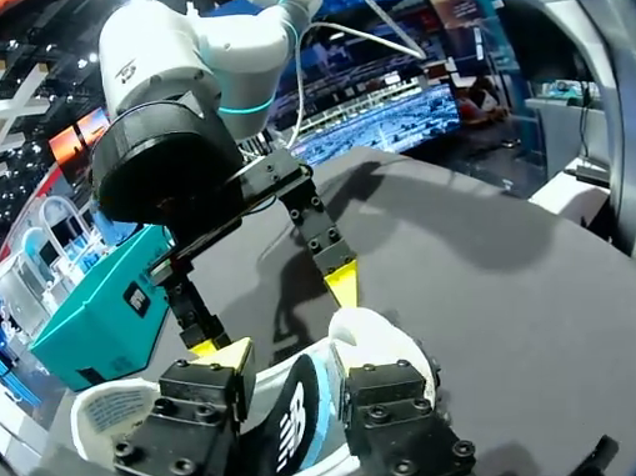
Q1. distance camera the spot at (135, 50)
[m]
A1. Roughly 0.13 m.

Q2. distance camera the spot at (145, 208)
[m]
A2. Roughly 0.12 m.

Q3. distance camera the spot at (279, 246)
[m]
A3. Roughly 0.48 m.

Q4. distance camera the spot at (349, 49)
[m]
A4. Roughly 2.06 m.

